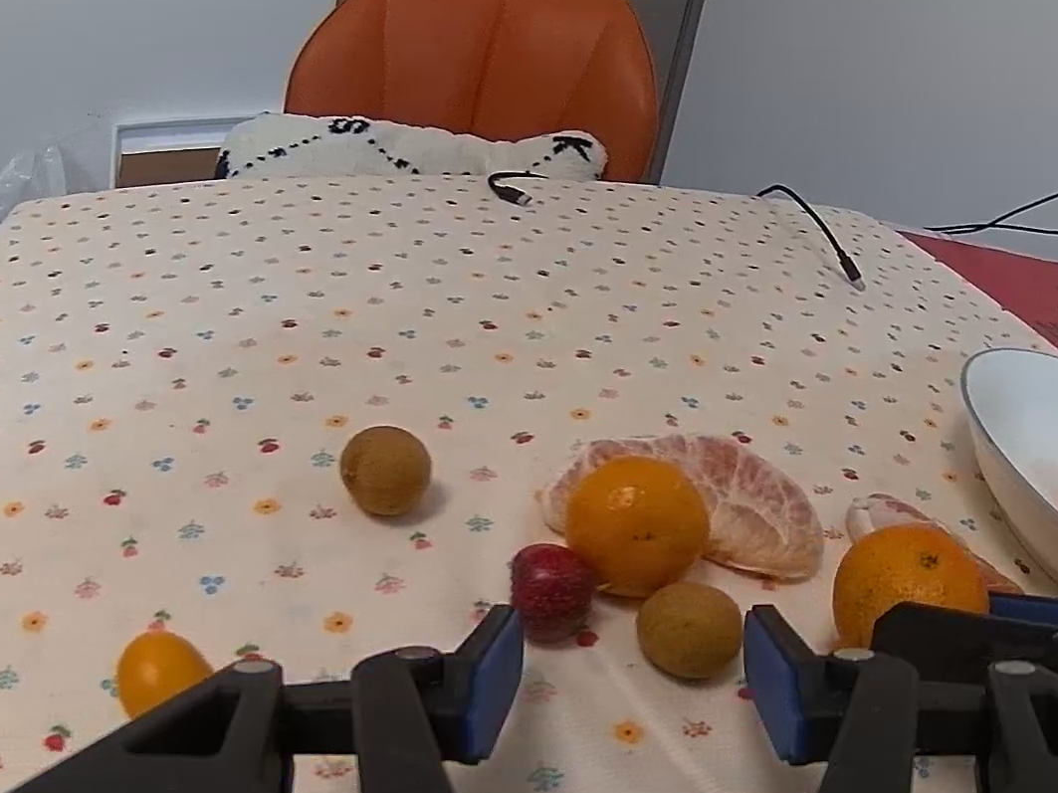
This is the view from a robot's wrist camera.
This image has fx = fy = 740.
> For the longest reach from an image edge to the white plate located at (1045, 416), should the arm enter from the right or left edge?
Left.
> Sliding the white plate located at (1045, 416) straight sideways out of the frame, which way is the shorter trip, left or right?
Right.
